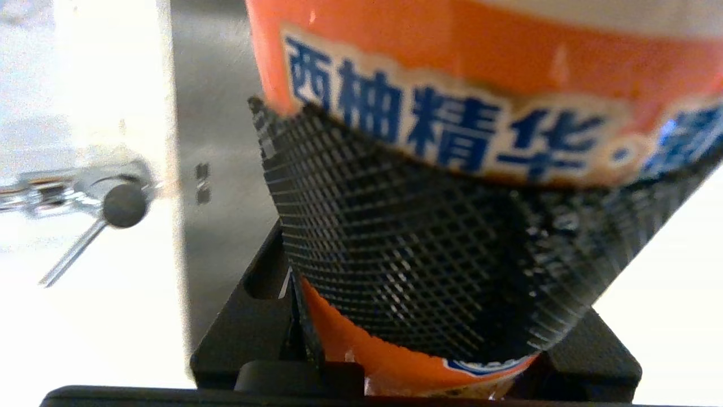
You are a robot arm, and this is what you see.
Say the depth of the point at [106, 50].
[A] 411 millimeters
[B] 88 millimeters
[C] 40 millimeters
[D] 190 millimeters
[A]
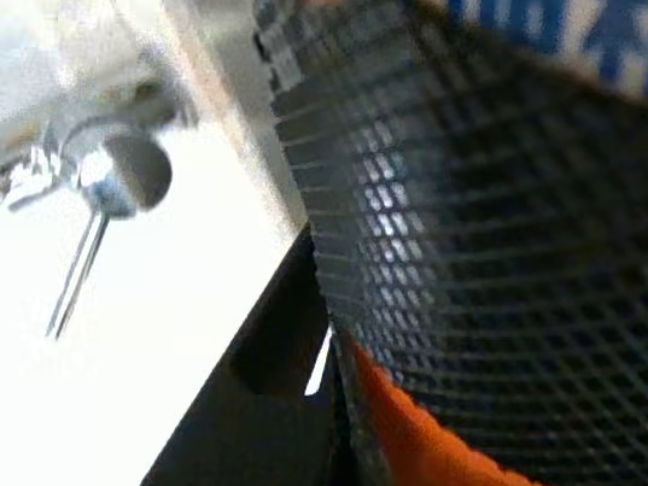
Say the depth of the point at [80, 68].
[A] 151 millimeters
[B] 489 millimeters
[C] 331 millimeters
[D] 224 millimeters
[B]
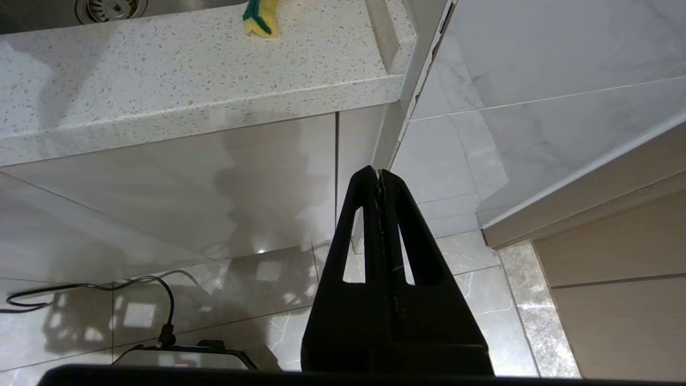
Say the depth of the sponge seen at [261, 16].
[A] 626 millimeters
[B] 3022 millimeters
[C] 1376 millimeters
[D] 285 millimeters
[D]
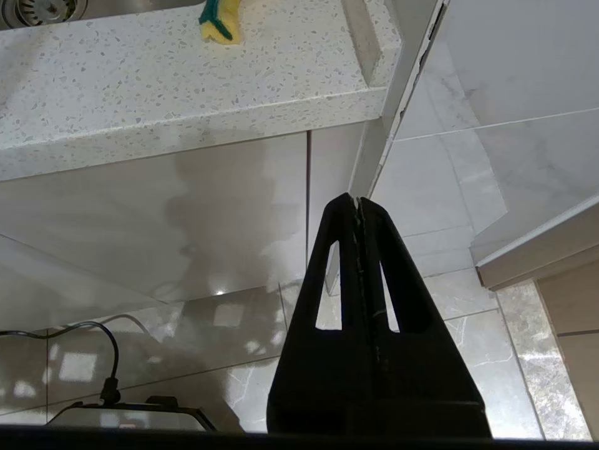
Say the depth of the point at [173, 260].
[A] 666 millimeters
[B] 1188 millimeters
[A]
